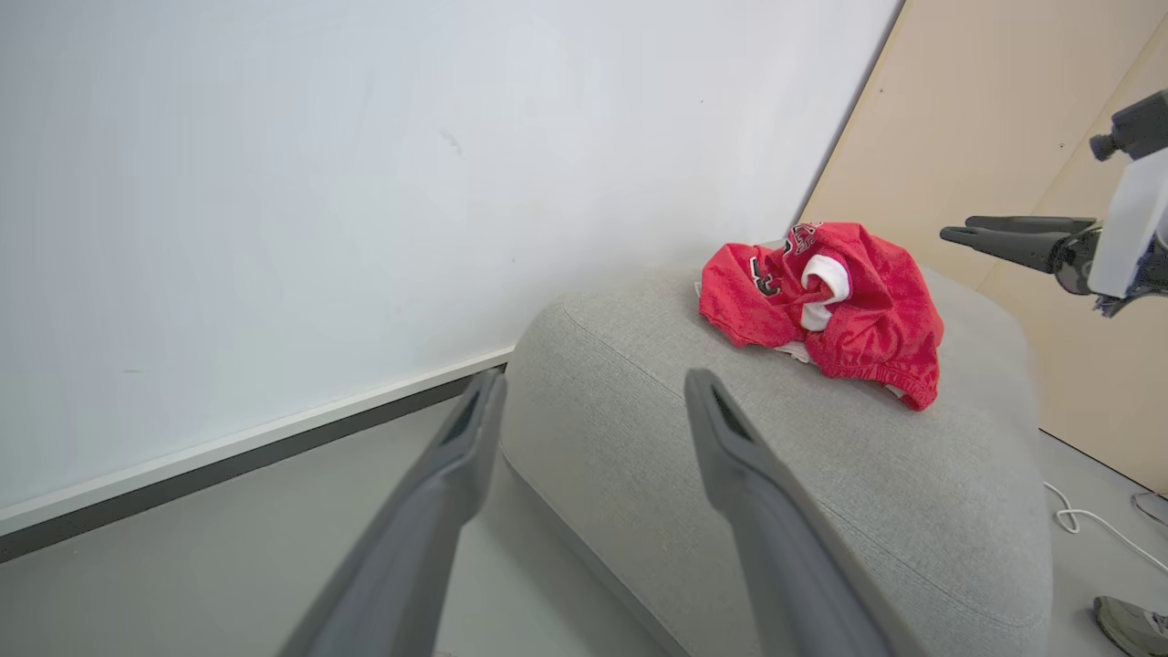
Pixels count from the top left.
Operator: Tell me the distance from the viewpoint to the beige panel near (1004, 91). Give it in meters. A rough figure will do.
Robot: The beige panel near (1004, 91) sits about 1.11 m away.
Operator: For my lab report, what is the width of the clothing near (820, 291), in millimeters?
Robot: Somewhere near 143 mm.
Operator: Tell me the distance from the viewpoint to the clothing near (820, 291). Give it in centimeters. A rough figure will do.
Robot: About 43 cm.
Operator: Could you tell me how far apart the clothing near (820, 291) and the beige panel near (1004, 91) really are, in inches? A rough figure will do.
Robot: About 50 in.
